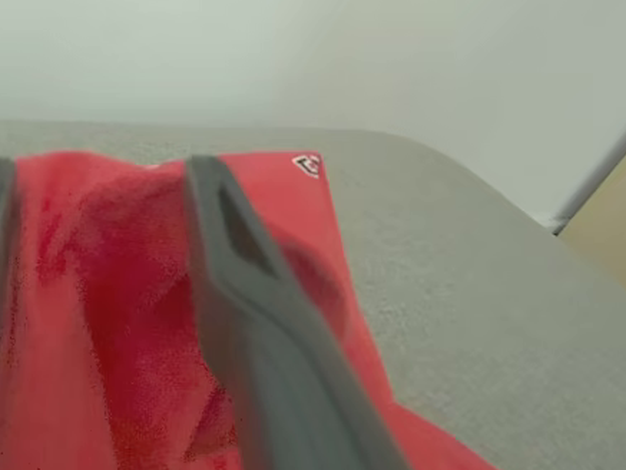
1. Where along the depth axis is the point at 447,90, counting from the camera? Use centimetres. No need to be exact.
Maybe 89 cm.
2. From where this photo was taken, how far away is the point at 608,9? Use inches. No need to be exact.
Around 39 in.
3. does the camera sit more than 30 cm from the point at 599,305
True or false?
true
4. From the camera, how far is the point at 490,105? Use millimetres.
Around 967 mm.
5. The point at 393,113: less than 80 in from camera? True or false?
true
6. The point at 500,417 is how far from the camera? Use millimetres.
Roughly 352 mm.
